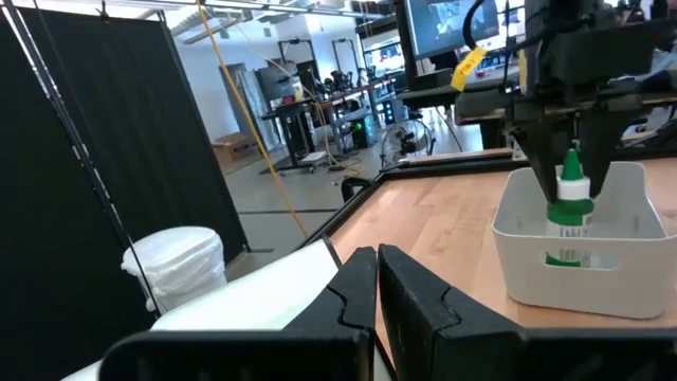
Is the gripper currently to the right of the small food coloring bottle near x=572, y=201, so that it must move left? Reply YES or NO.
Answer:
NO
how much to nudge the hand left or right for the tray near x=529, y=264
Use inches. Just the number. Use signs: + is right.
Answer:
6.3
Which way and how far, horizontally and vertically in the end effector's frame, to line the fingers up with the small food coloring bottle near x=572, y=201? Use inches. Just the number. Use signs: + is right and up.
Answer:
7.0, -1.7
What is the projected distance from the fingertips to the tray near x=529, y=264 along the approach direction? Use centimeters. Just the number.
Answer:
17.4
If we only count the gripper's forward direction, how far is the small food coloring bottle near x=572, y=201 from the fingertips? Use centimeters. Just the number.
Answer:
16.1
